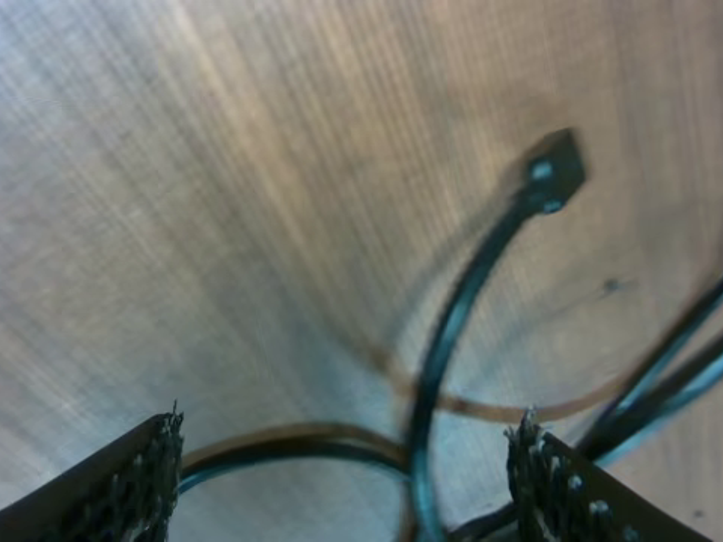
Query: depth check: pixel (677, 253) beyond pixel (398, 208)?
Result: yes
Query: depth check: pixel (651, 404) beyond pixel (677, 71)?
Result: yes
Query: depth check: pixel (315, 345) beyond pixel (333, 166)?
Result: yes
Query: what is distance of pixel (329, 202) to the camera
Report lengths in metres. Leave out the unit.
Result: 0.124
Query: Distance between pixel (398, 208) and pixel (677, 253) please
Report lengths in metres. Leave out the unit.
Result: 0.103
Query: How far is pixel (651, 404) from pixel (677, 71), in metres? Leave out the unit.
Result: 0.128
